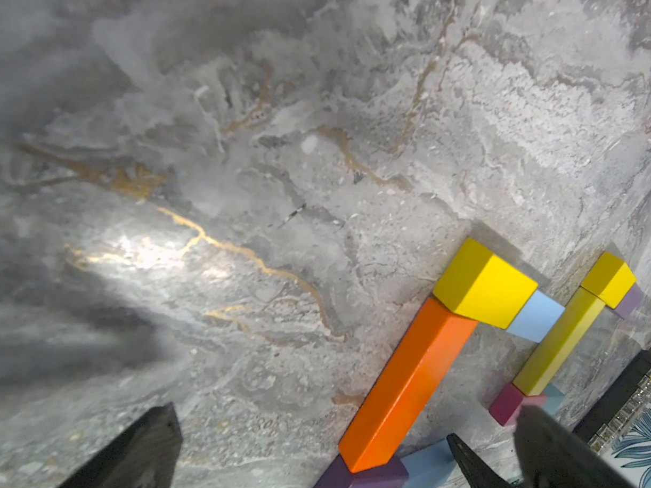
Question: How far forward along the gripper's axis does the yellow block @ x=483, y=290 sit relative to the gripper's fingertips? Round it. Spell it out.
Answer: Three inches

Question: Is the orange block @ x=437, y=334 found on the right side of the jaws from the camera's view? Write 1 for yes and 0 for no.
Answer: 1

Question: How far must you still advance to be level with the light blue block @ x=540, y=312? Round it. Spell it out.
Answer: Four inches

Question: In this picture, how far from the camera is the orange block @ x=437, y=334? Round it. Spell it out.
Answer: Six inches

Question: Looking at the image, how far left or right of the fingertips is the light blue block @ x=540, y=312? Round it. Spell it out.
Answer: Right: five inches

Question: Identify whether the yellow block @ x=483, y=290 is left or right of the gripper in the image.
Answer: Right

